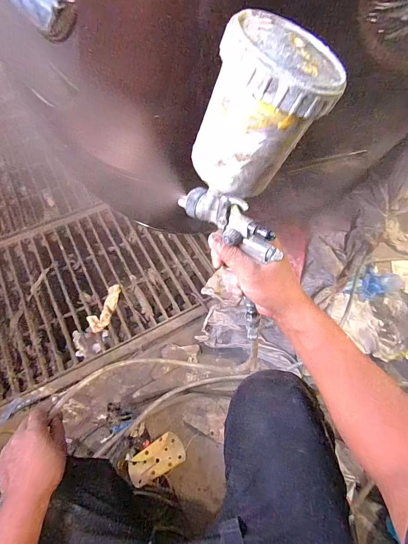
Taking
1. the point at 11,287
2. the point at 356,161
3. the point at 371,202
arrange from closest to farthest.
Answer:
the point at 356,161 → the point at 371,202 → the point at 11,287

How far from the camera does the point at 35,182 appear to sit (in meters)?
1.178

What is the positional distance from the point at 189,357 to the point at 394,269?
830 mm

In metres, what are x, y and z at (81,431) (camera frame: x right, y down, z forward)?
(-0.336, 0.438, 0.786)

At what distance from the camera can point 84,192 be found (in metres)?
1.132

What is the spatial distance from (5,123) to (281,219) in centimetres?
132.4

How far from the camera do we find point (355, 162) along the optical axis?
2.345 feet

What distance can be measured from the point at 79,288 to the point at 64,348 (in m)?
0.196

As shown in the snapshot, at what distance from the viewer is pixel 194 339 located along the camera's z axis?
91.2cm

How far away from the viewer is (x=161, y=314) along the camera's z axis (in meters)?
0.933

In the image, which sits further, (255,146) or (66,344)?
(66,344)

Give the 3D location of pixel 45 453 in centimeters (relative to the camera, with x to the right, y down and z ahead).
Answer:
(-25.8, 29.4, 46.5)

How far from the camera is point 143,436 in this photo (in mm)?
777

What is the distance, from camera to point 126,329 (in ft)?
2.953

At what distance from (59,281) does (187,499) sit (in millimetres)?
739

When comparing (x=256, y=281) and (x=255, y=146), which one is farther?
(x=256, y=281)

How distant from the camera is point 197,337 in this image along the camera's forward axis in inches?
35.81

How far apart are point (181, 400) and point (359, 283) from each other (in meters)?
0.704

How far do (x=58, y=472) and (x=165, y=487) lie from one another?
14.30 inches

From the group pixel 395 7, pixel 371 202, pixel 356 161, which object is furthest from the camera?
pixel 371 202

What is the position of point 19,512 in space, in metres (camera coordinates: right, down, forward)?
(-0.261, 0.340, 0.405)

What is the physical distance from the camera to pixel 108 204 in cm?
111.9

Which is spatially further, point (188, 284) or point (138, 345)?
point (188, 284)
